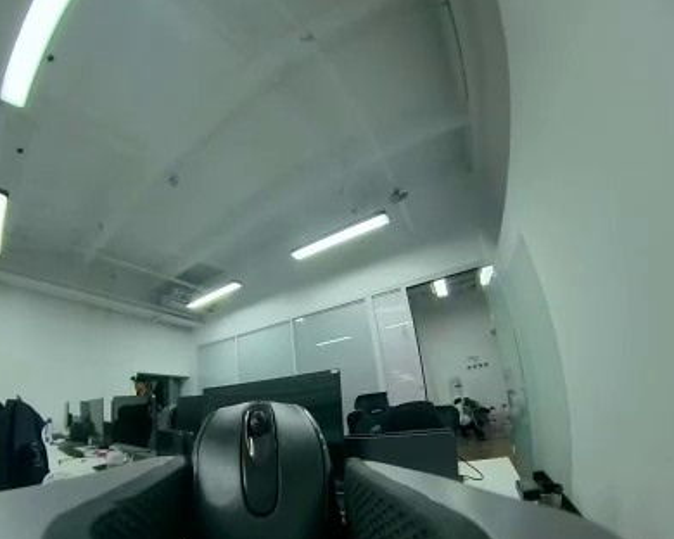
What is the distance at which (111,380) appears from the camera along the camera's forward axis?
11.294 ft

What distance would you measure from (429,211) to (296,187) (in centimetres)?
203.5

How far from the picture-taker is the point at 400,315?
3.73 metres

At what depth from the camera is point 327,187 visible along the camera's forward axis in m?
3.95

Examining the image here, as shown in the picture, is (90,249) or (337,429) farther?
(90,249)

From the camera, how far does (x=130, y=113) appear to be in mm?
2078

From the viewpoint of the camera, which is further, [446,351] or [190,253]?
[190,253]

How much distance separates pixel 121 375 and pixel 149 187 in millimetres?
3713

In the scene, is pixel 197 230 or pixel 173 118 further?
pixel 197 230

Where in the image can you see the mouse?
(261, 526)

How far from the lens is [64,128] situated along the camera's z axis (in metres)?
1.80

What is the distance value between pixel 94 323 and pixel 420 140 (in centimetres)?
614.3

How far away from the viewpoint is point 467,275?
11.984 ft

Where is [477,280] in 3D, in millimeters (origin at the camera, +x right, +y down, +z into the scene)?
(1974, 96, 3686)

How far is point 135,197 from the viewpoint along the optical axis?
9.093ft

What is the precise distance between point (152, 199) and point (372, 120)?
310.7 centimetres

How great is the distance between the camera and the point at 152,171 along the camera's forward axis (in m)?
2.73

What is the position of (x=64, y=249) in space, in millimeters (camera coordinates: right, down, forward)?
(-4522, -638, 3060)
